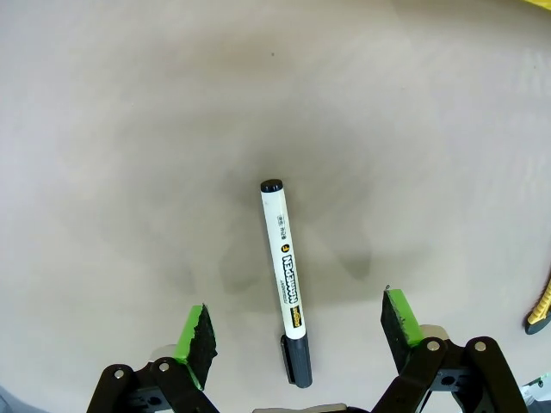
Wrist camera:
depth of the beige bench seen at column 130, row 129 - 12.8 centimetres
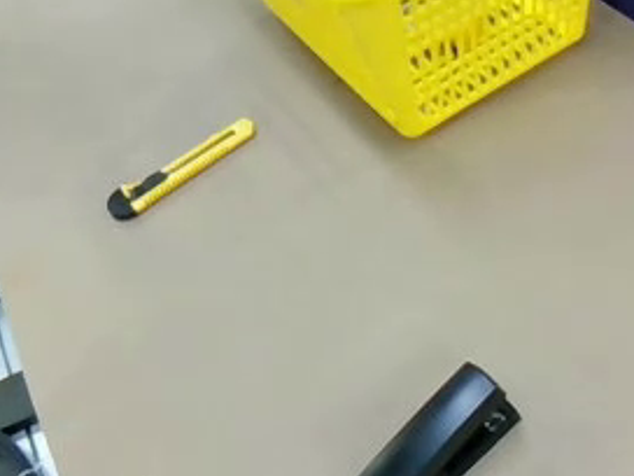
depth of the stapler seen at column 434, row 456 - 46.6 centimetres
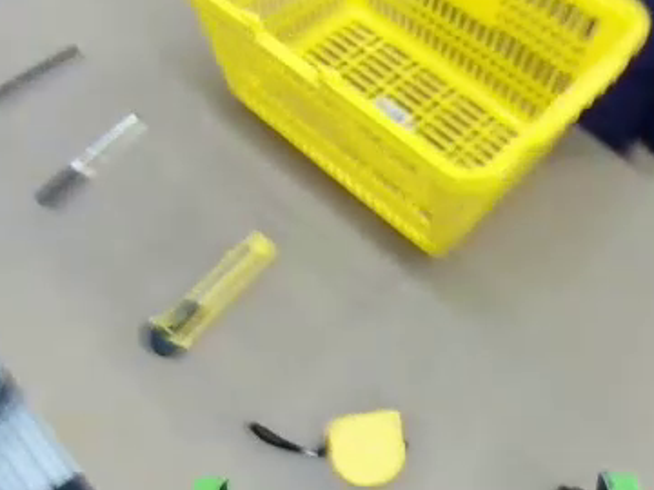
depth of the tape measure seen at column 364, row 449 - 50.0 centimetres
